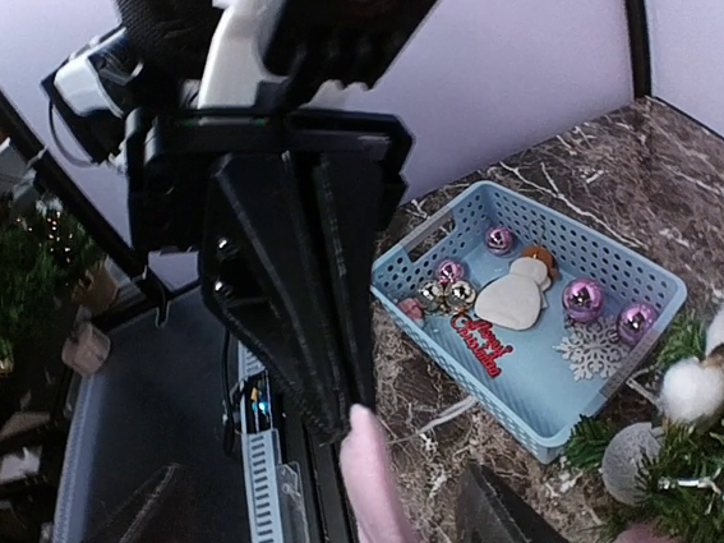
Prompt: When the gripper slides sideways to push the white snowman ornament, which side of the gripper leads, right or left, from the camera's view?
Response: right

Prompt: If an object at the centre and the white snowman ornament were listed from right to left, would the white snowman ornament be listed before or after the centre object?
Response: before

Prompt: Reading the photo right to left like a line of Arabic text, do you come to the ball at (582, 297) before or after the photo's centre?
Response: before

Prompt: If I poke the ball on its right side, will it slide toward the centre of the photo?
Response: yes

